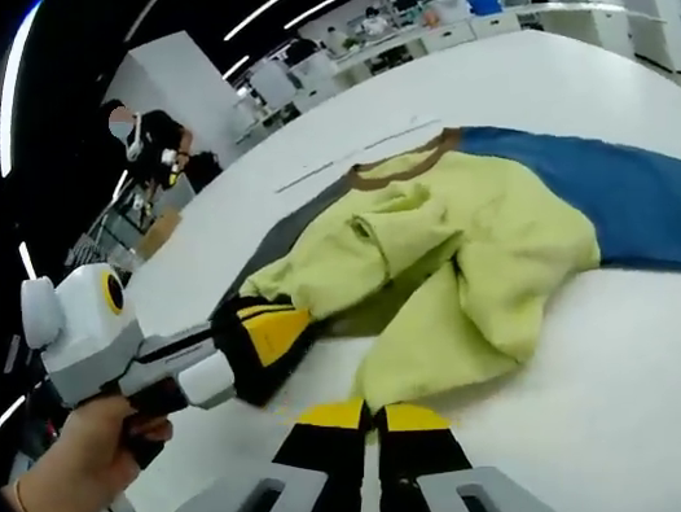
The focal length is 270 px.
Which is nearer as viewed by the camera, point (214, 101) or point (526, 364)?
point (526, 364)

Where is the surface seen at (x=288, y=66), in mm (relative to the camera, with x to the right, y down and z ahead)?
(-518, -1728, 2054)

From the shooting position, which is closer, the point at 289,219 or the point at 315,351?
the point at 315,351

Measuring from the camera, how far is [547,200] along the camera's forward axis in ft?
0.434

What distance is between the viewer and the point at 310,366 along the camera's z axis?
0.598 feet

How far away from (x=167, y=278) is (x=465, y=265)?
70.6 centimetres

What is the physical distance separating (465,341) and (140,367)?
174 mm

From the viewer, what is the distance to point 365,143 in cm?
38.8

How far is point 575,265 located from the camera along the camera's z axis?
10.7 cm

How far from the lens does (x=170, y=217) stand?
3.515 feet

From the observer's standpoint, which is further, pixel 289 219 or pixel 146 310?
pixel 146 310

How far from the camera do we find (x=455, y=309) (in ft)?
0.386

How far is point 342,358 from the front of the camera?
17.0cm

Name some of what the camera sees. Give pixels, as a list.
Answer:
- blue panel (664,204)

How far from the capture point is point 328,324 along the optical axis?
0.194m

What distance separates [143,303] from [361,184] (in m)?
0.746

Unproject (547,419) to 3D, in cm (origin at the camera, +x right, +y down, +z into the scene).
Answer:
(8.4, 6.7, 7.4)

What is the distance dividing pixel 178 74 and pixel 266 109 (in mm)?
1191
